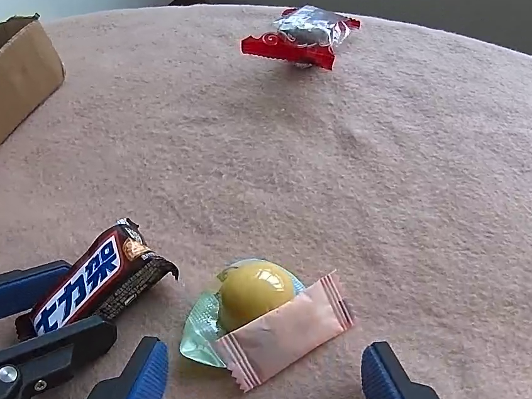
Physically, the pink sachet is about 2 inches in length.
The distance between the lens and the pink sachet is 5 inches.
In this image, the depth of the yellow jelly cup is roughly 5 inches.
